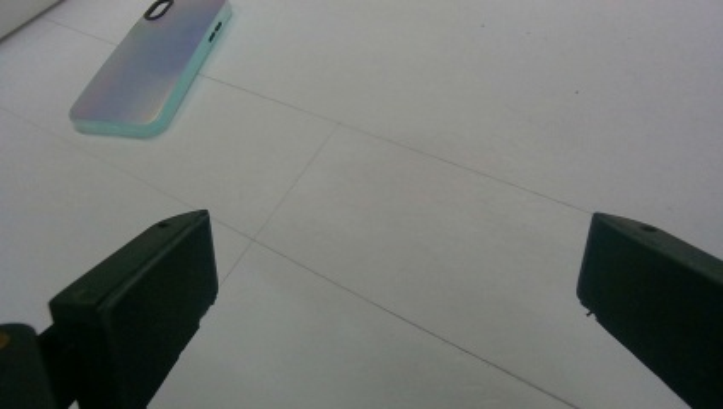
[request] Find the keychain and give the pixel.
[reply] There isn't a keychain in this view.
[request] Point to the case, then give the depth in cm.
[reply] (156, 72), 27 cm
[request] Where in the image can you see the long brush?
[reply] There isn't a long brush in this view.
